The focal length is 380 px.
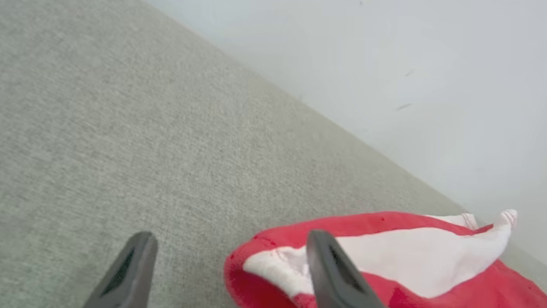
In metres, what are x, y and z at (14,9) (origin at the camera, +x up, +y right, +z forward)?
(0.072, -0.127, 0.181)

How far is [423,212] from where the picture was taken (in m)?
0.323

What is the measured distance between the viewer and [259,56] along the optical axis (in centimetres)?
50.0

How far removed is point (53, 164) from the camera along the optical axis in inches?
5.33

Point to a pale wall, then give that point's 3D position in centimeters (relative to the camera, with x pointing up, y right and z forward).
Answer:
(426, 33), at (13.9, 17.7, 49.1)

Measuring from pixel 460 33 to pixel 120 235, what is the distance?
48.4cm

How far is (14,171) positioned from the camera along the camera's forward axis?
124 mm

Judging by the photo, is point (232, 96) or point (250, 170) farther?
point (232, 96)

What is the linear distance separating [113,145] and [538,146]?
629mm

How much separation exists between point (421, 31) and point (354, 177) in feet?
0.934

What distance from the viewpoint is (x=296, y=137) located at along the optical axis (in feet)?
0.887

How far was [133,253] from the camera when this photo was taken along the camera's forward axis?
0.088m

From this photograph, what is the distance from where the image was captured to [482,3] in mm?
474

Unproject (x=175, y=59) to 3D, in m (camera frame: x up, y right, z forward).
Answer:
(0.059, -0.061, 0.241)

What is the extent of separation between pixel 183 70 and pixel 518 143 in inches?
21.39

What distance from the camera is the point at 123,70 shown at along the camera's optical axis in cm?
20.0

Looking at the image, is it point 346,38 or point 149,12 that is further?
point 346,38

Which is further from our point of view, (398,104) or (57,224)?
(398,104)
